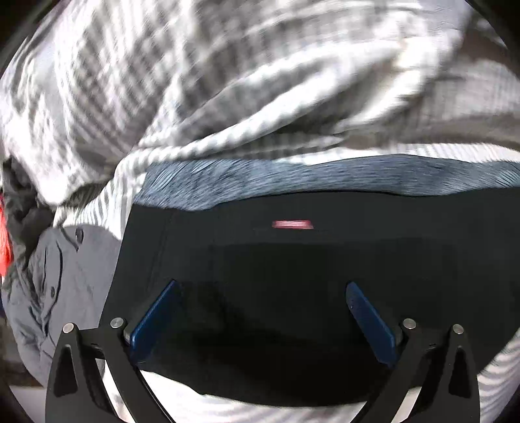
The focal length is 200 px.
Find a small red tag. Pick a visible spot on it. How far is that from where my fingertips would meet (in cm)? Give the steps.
Where the fingertips would meet: at (260, 273), depth ~ 13.1 cm
Small red tag: at (279, 224), depth ~ 13.6 cm
Ahead = object depth - fingertip depth = 13.6 - 13.1 = 0.5 cm
Right of the fingertips ~ 1.3 cm
Down from the fingertips ~ -3.3 cm
Distance = sqrt(ahead**2 + right**2 + down**2) = sqrt(0.5**2 + 1.3**2 + (-3.3)**2) = 3.6 cm
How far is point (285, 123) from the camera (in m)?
0.149
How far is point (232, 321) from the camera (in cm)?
11.4
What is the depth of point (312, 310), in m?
0.110
